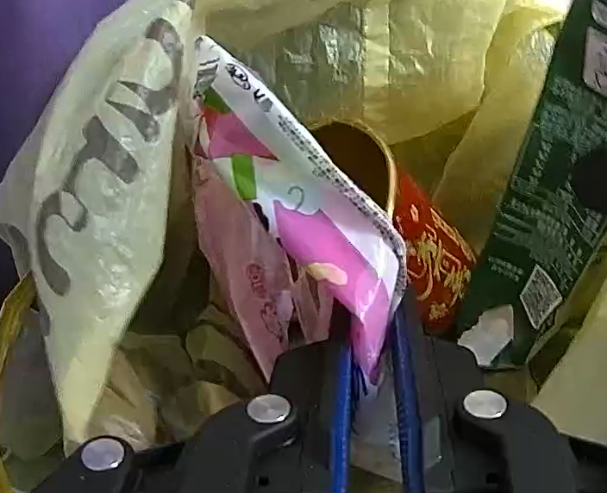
1. I'd like the distance from the camera to the surface at (x=118, y=458). Answer in a sentence.
The picture puts the surface at (x=118, y=458) at a depth of 7.1cm.
2. what depth is the surface at (x=280, y=398) at
Answer in a sentence.
The z-distance from the camera to the surface at (x=280, y=398) is 8.3cm.
3. So how far away from us is the surface at (x=536, y=461) in this picture? Answer in a sentence.
The camera is separated from the surface at (x=536, y=461) by 6.5cm.
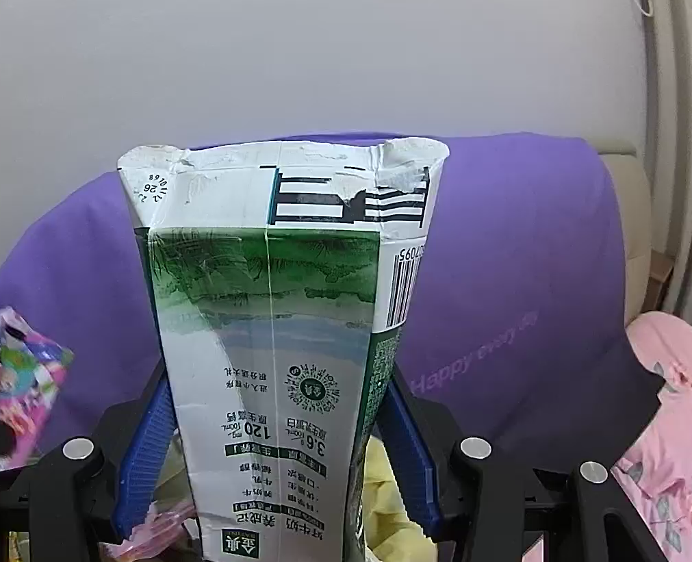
4. I'd like the distance from the camera to the surface at (x=396, y=98). Answer in a sentence.
The picture puts the surface at (x=396, y=98) at a depth of 52.9cm.
5. what depth is the surface at (x=314, y=26) at
Answer in a sentence.
The z-distance from the camera to the surface at (x=314, y=26) is 43.1cm.
6. So how far away from us is the surface at (x=235, y=40) in this picture? Answer in a sentence.
The camera is separated from the surface at (x=235, y=40) by 38.6cm.
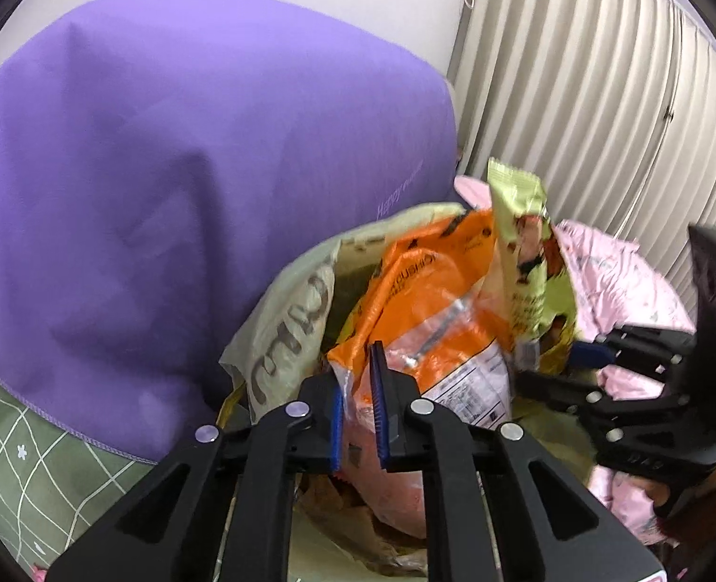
7. I'd like the distance from the camera to the surface at (x=265, y=161). Answer in a sentence.
The picture puts the surface at (x=265, y=161) at a depth of 16.5cm.
8. what depth is the surface at (x=481, y=99) at
Answer in a sentence.
The z-distance from the camera to the surface at (x=481, y=99) is 129.8cm.
9. So how far away from us is the surface at (x=108, y=353) in this picture? Answer in a sentence.
The camera is separated from the surface at (x=108, y=353) by 14.3cm.
